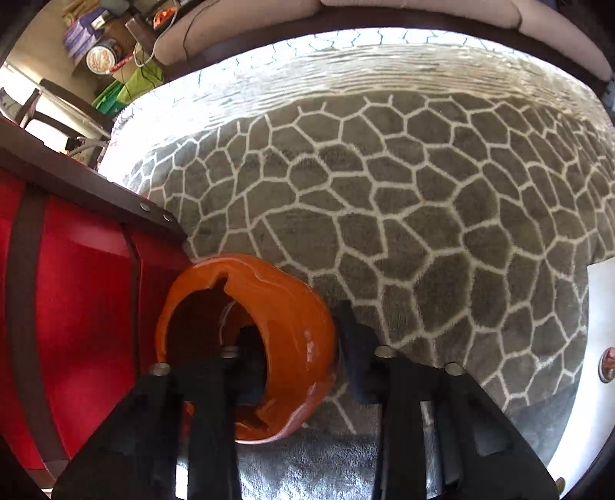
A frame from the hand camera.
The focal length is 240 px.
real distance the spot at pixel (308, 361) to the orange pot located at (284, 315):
1.9 cm.
